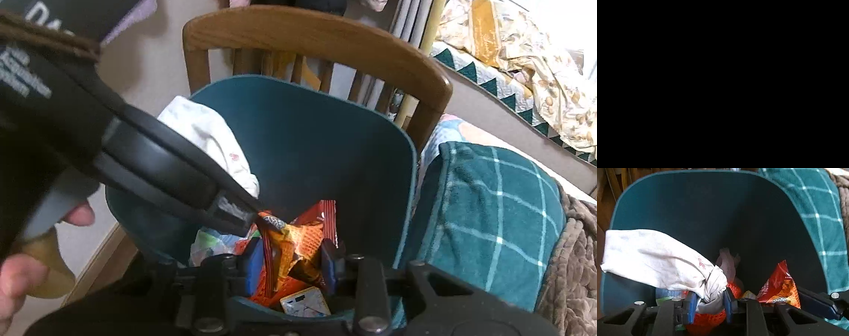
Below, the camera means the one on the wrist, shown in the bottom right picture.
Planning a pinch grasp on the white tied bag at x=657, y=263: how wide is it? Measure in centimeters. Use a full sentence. For the white tied bag at x=657, y=263, the width is 4.4 centimetres.
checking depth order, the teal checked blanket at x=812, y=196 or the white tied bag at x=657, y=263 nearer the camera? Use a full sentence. Looking at the teal checked blanket at x=812, y=196 and the white tied bag at x=657, y=263, what sits nearer the lens is the white tied bag.
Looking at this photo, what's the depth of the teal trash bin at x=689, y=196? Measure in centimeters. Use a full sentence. The camera sees the teal trash bin at x=689, y=196 at a depth of 25.0 centimetres.
